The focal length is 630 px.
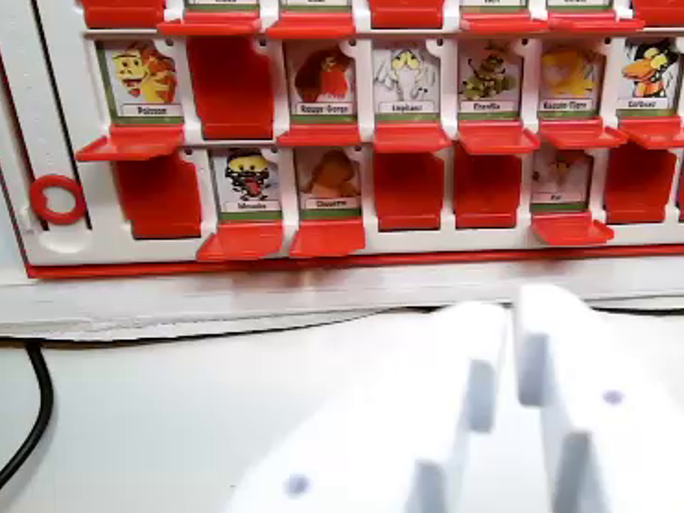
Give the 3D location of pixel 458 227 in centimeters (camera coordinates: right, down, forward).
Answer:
(4.8, -1.2, 26.1)

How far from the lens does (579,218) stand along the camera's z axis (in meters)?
0.255

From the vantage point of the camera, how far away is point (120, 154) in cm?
23.1

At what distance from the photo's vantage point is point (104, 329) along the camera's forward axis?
280 mm

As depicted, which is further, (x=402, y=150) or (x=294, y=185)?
(x=294, y=185)

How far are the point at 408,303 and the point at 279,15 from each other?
0.125 m

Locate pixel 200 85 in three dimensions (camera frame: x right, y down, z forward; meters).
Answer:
(-0.050, -0.062, 0.240)

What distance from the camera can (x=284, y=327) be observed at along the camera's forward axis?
11.04 inches

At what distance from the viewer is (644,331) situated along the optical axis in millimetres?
271

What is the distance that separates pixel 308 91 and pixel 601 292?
0.497ft

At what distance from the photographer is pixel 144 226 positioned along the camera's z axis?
0.870 ft

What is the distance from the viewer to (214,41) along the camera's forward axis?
0.762 ft

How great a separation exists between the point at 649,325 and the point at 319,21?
19.1 centimetres

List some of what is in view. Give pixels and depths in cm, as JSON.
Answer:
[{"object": "board", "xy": [402, 80], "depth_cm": 24.2}]

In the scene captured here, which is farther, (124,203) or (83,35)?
(124,203)

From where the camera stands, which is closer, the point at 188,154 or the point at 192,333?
the point at 188,154

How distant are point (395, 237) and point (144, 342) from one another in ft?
0.375

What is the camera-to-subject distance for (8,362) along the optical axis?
0.286m
